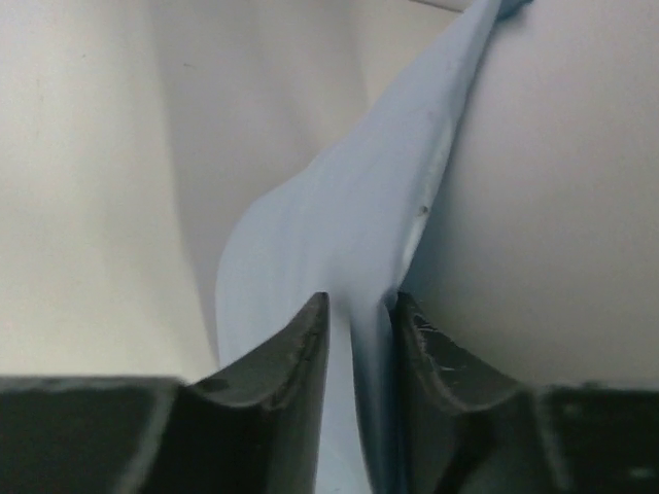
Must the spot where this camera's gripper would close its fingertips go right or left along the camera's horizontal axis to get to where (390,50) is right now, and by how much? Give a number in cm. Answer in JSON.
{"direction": "right", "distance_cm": 9.1}

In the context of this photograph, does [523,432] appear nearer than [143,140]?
Yes

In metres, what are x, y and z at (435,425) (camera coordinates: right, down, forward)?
(0.016, 0.026, 0.063)

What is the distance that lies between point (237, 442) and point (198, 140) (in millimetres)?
540

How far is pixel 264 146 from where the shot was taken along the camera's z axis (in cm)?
57.7

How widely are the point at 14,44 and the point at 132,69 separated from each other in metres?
0.11

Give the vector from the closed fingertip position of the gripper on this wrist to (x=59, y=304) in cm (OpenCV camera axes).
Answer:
(-27.4, 3.7, 30.0)

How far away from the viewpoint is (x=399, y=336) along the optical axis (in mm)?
118

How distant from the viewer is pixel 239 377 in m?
0.08

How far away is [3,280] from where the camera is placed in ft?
1.44

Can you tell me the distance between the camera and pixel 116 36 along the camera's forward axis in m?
0.54

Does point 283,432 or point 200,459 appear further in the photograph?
point 283,432

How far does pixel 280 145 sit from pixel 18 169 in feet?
0.92

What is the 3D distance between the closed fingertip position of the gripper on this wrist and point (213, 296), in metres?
0.38

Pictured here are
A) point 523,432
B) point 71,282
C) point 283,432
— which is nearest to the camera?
point 523,432

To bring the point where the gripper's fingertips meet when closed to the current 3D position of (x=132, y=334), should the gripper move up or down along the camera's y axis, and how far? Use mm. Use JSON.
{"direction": "down", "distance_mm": 71}

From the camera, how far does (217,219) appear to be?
0.53 metres

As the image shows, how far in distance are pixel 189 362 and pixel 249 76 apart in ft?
1.22

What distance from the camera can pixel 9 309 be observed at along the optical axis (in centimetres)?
43.4

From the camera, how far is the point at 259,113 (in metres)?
0.59

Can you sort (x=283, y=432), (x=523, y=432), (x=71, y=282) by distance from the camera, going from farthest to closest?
(x=71, y=282) > (x=283, y=432) > (x=523, y=432)

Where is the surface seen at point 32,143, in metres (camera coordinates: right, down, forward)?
(-0.304, -0.106, 0.475)

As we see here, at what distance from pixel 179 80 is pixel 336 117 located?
21.0cm

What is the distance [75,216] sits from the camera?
47.4cm

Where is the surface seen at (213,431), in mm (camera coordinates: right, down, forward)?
(-12, 19, 45)

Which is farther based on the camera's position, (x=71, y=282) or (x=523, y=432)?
(x=71, y=282)

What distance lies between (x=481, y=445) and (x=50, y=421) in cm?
4.0
